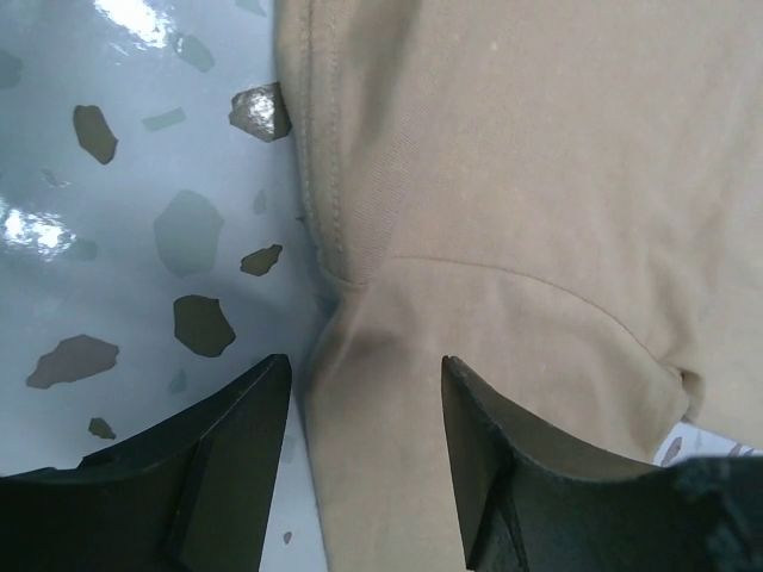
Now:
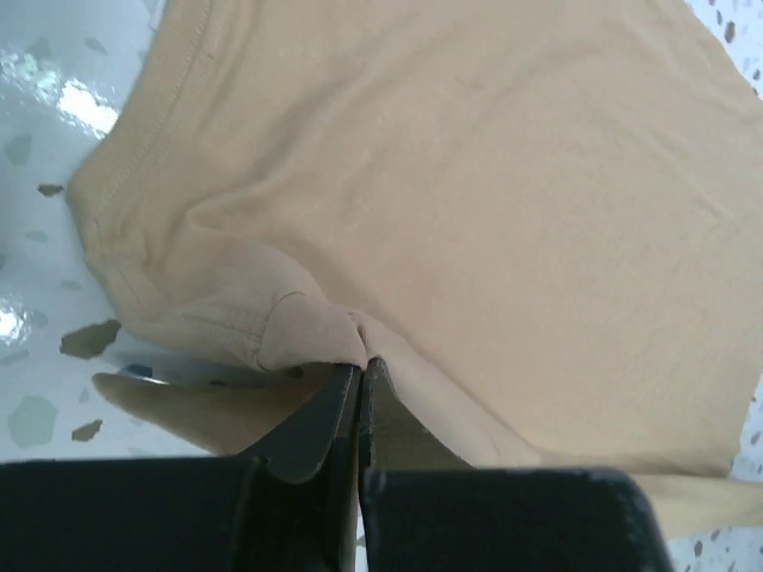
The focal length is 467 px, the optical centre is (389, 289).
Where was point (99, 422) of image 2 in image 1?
[278, 249]
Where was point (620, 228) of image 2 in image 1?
out of view
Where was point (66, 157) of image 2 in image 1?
out of view
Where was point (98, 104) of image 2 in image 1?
out of view
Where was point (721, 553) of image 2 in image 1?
out of view
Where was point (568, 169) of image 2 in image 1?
out of view
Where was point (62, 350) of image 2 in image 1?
[232, 120]
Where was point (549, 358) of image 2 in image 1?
out of view
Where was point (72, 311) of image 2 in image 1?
[249, 52]
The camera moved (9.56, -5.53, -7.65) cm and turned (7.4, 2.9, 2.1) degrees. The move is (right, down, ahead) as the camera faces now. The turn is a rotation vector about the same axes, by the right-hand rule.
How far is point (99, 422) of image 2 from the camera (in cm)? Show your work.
In image 1: (278, 249)
Lens distortion: small
Corrected for the turn = (278, 249) rotated by (-7.4, -2.9, -2.1) degrees = (253, 314)
Disparity in x = 253 - 99 = 154 px
Pixels from centre = 253 - 389 = -136 px
Depth = (focal length * move right - pixels from centre * move ahead) / disparity = (467 * 9.56 - (-136) * (-7.65)) / 154 = (4464.52 - 1040.4) / 154 = 3424.12 / 154 = 22.2 cm
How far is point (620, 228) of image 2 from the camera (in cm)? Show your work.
In image 1: out of view, so can't triangulate
Estimated depth: about 37.2 cm
